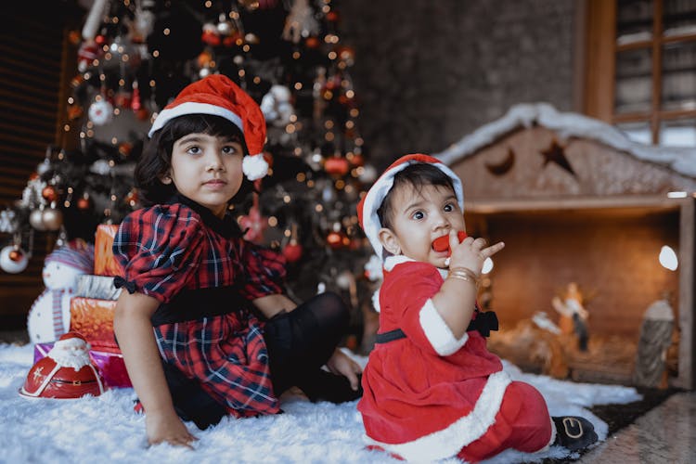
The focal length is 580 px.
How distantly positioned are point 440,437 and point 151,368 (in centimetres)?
52

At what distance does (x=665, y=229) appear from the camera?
262cm

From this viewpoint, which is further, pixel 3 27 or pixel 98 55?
pixel 3 27

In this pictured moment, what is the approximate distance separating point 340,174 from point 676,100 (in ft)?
6.11

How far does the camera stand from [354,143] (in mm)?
3191

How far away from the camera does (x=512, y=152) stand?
90.5 inches

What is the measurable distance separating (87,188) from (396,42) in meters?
2.27

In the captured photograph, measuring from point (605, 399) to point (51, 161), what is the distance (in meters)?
2.16

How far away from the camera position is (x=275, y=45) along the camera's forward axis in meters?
2.43

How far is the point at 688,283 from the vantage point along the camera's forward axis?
190cm

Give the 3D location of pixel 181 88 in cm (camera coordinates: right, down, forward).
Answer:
(-65, -56, 226)

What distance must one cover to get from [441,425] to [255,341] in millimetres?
472

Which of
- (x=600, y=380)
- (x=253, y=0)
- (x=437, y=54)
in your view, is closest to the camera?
(x=600, y=380)

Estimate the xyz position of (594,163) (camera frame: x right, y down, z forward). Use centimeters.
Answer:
(91, -25, 213)

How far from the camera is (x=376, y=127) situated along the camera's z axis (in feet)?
12.5

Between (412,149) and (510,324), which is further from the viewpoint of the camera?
(412,149)

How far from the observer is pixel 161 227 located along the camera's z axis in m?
1.10

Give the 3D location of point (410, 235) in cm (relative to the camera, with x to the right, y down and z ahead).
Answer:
(12, 1, 108)

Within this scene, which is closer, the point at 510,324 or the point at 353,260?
the point at 353,260

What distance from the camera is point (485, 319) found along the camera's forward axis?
1.07 meters

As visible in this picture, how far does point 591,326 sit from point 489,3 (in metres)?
1.97

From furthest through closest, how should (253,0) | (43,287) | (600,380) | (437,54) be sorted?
(437,54) → (43,287) → (253,0) → (600,380)

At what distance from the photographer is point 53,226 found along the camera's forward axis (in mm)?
2146
